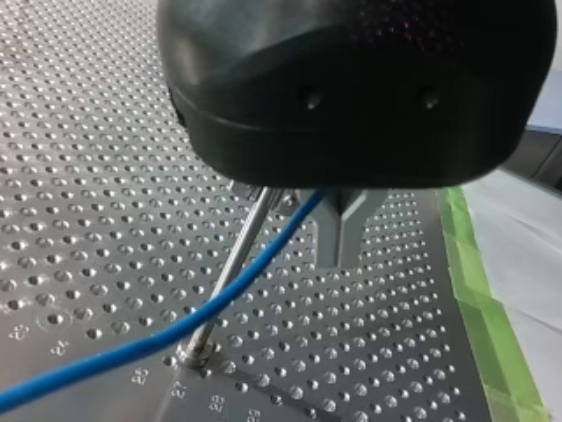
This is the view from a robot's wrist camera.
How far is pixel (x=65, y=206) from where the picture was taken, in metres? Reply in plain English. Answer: Seen from the camera, pixel (x=65, y=206) lies at a depth of 0.342 metres.
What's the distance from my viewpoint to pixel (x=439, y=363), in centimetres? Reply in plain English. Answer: In camera coordinates, pixel (x=439, y=363) has a depth of 36.2 centimetres.
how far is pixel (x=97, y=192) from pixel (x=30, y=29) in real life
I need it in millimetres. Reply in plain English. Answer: As the crow flies, pixel (x=30, y=29) to pixel (x=97, y=192) is 267 millimetres.
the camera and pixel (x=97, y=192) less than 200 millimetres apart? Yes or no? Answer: no
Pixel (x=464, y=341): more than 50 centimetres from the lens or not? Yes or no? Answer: no
